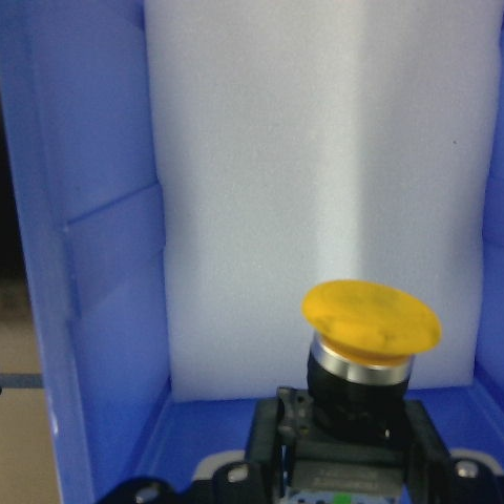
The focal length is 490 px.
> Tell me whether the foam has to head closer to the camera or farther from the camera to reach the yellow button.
closer
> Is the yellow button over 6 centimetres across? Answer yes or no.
no
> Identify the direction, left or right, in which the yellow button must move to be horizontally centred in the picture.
left
